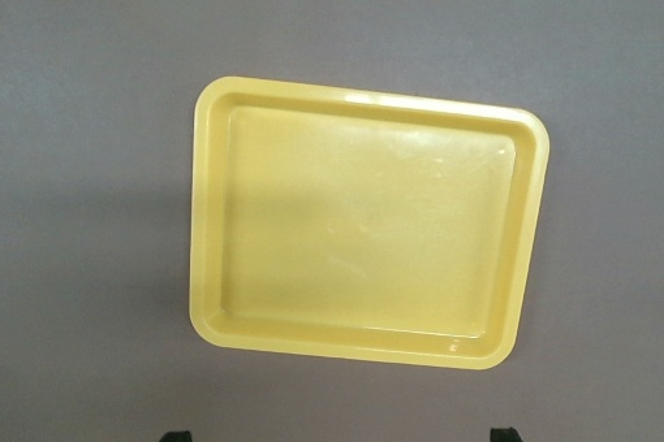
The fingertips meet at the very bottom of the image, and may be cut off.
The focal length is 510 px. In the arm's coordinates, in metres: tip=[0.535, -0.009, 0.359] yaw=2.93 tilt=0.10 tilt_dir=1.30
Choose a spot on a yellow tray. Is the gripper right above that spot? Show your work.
Yellow tray: at (365, 220)
Going straight down, the gripper lands at: (363, 239)
Offset right in the picture ≈ 0.002 m
Offset up in the picture ≈ 0.020 m
Picture right, in the arm's axes = (cos(yaw), sin(yaw)) = (cos(2.93), sin(2.93)) = (-0.978, 0.210)
Picture up, in the arm's axes = (-sin(yaw), cos(yaw)) = (-0.210, -0.978)
Move = offset right × picture right + offset up × picture up = 0.002 × (-0.978, 0.210) + 0.020 × (-0.210, -0.978) = (-0.006, -0.019) m
Target = tip + move = (0.535, -0.009) + (-0.006, -0.019) = (0.529, -0.028) m
Length of the move = √((-0.006)² + (-0.019)²) = 0.01992 m
Lined up (within 0.02 m)? 0.01992 < 0.02, so yes
